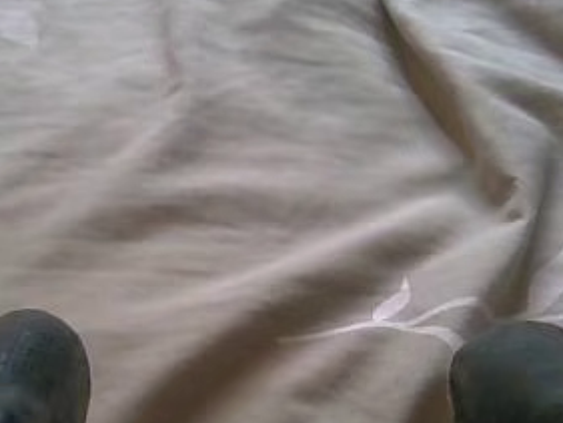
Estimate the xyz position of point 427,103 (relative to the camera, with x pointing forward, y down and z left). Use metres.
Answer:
(0.344, -0.043, -0.059)

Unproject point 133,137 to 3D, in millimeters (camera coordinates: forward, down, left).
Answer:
(323, -29, 60)

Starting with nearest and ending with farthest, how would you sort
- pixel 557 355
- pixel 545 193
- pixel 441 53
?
1. pixel 557 355
2. pixel 545 193
3. pixel 441 53

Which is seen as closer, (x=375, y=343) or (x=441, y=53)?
(x=375, y=343)

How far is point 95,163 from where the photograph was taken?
0.314m

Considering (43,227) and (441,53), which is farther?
(441,53)

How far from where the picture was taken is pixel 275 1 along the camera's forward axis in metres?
0.383

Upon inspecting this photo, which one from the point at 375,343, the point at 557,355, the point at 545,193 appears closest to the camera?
the point at 557,355

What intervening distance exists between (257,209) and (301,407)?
81 mm

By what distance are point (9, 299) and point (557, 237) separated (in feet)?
0.649

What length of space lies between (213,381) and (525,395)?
18.3cm

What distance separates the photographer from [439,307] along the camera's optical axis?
276 mm

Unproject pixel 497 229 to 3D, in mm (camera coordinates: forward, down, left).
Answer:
(299, 7, -77)

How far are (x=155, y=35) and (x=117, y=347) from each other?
162mm

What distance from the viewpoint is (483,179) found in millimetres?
317

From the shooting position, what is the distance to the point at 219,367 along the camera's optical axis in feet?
0.851

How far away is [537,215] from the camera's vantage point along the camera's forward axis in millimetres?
307

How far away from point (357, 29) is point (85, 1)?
0.126m

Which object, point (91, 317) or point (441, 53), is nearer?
point (91, 317)

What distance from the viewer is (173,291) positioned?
276 mm

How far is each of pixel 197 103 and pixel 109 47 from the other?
2.16 inches

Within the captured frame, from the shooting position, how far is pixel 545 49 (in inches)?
14.62

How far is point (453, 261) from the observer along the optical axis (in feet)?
0.948
